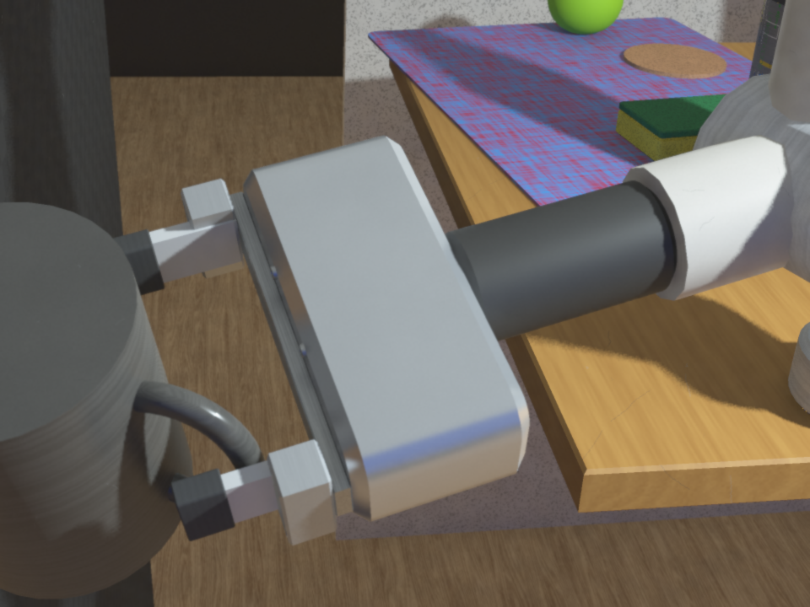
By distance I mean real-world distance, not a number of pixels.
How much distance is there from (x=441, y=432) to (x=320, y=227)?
8.9 centimetres

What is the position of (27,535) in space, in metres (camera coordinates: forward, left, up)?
(0.355, 0.117, -0.072)

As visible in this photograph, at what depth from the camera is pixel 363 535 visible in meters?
1.913

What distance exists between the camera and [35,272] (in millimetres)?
345

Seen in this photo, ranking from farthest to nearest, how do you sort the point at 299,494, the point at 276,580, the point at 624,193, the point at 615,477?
1. the point at 276,580
2. the point at 615,477
3. the point at 624,193
4. the point at 299,494

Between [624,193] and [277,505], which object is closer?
[277,505]

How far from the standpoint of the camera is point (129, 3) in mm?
3790

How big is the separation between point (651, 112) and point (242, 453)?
25.75 inches

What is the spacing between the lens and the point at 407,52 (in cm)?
112.6

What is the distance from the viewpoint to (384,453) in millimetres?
346

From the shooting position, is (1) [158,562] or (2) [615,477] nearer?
(2) [615,477]

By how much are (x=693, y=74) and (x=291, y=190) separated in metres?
0.777

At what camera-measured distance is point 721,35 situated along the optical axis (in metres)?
1.568

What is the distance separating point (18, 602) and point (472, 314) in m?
0.349

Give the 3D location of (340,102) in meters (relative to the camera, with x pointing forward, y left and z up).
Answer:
(3.784, 0.213, 0.664)

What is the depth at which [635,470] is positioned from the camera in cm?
56.1

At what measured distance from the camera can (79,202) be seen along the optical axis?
0.890m
